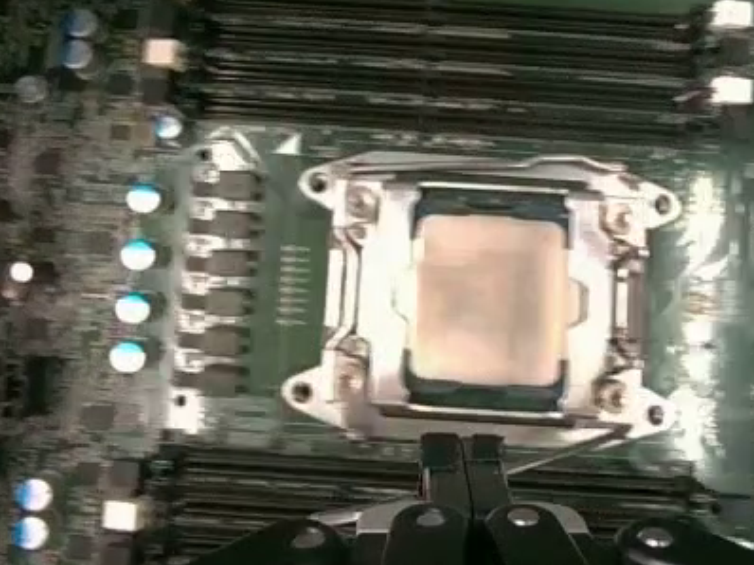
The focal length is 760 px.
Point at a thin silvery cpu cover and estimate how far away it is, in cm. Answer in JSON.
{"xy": [360, 285], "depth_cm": 19.7}
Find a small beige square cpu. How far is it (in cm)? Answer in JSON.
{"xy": [487, 300], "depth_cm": 19.5}
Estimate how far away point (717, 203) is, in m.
0.21
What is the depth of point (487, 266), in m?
0.20
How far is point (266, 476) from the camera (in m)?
0.20
